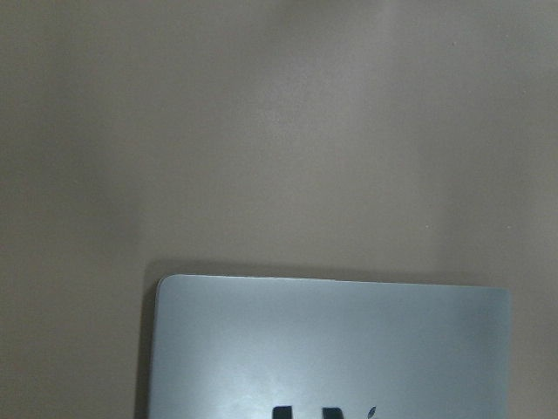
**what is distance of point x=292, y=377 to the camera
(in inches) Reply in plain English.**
Roughly 10.6 in.

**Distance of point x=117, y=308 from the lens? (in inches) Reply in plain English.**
Roughly 9.3 in.

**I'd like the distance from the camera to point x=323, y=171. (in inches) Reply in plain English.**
About 11.7 in.

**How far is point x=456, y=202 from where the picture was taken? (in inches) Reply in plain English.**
It's about 13.7 in away.

